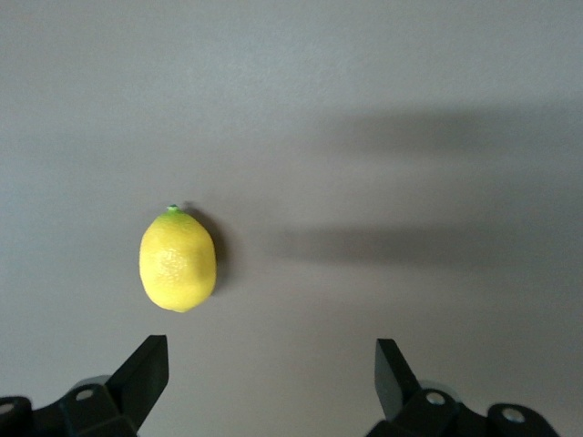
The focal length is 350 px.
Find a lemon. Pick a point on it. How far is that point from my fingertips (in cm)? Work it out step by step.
Where the fingertips would meet: at (272, 355), depth: about 16.4 cm
Lemon: at (177, 248), depth: about 28.1 cm
Ahead = object depth - fingertip depth = 28.1 - 16.4 = 11.7 cm
Right of the fingertips: about -8.3 cm
Down from the fingertips: about -4.2 cm
Distance = sqrt(ahead^2 + right^2 + down^2) = sqrt(11.7^2 + (-8.3)^2 + (-4.2)^2) = 14.9 cm
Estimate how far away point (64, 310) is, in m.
0.392
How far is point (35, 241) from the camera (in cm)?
36.8
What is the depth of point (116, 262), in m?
0.358
